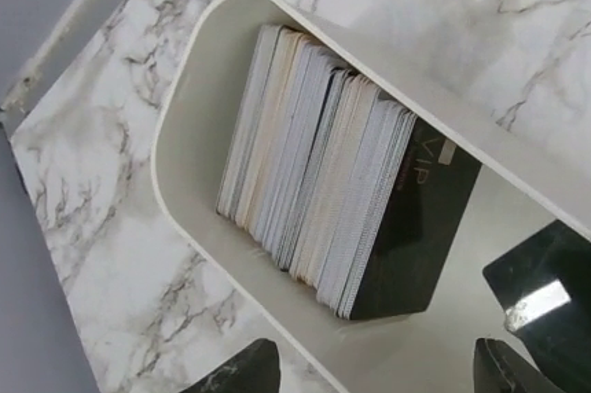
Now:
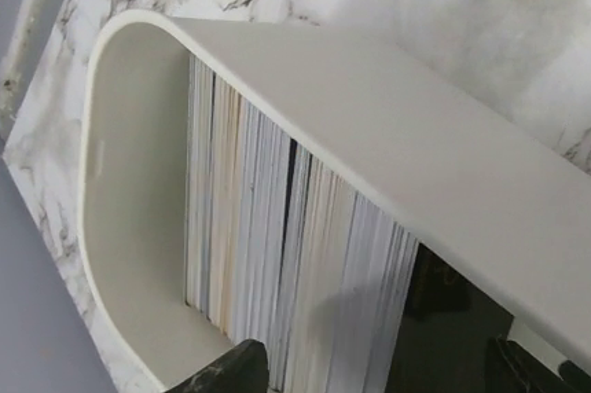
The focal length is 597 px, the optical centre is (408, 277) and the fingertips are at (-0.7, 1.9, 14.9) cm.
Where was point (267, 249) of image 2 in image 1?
[295, 159]
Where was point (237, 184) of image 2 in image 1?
[281, 113]
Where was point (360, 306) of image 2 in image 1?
[360, 195]
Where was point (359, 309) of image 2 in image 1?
[359, 197]
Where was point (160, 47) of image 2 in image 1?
[245, 18]
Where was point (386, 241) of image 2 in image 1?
[386, 145]
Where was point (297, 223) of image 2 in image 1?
[323, 137]
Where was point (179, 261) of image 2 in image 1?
[216, 181]
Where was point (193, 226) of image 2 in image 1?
[236, 147]
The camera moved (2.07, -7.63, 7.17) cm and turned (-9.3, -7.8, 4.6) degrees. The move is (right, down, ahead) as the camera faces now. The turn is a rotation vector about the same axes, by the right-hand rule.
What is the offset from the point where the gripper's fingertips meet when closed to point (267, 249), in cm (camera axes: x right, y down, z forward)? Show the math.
In image 1: (295, 159)
Lens distortion: small
With the camera's turn undone = (295, 159) rotated by (9.3, 7.8, -4.6) degrees = (361, 64)
Parallax in y = 64 - 249 = -185 px
Pixels from centre = 64 - 277 = -213 px
Depth = (focal length * move down - pixels from centre * move ahead) / parallax = (597 * (-7.63) - (-213) * 7.17) / (-185) = (-4555.11 - (-1527.21)) / (-185) = -3027.9 / (-185) = 16.4 cm
Right of the camera = (x - centre x) * depth / focal length = (267 - 408) * 16.4 / 597 = -3.9 cm
Down from the camera = (y - centre y) * depth / focal length = (249 - 277) * 16.4 / 597 = -0.8 cm
Offset = (right, down, depth) - fingertips = (-3.9, -0.8, 16.4) - (-0.7, 1.9, 14.9) = (-3.2, -2.7, 1.5) cm
Between the fingers? no
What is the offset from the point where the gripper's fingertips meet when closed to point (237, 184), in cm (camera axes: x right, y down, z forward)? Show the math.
In image 1: (281, 113)
Lens distortion: small
With the camera's turn undone = (281, 113) rotated by (9.3, 7.8, -4.6) degrees = (342, 16)
Parallax in y = 16 - 184 = -168 px
Pixels from centre = 16 - 277 = -261 px
Depth = (focal length * move down - pixels from centre * move ahead) / parallax = (597 * (-7.63) - (-261) * 7.17) / (-168) = (-4555.11 - (-1871.37)) / (-168) = -2683.74 / (-168) = 16.0 cm
Right of the camera = (x - centre x) * depth / focal length = (237 - 408) * 16.0 / 597 = -4.6 cm
Down from the camera = (y - centre y) * depth / focal length = (184 - 277) * 16.0 / 597 = -2.5 cm
Offset = (right, down, depth) - fingertips = (-4.6, -2.5, 16.0) - (-0.7, 1.9, 14.9) = (-3.9, -4.4, 1.1) cm
Between the fingers? no
